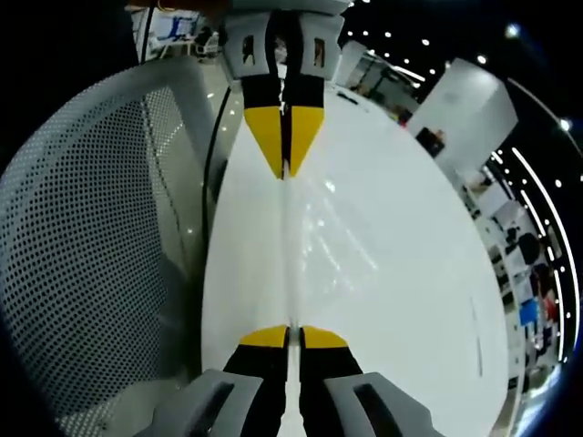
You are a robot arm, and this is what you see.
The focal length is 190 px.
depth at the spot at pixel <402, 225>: 33.2 cm
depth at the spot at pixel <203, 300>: 14.7 cm
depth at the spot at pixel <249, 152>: 28.0 cm
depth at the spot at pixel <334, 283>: 20.7 cm
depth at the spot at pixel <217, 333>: 13.6 cm
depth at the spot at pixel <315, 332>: 9.4 cm
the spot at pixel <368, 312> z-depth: 20.0 cm
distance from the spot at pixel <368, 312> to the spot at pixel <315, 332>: 13.7 cm
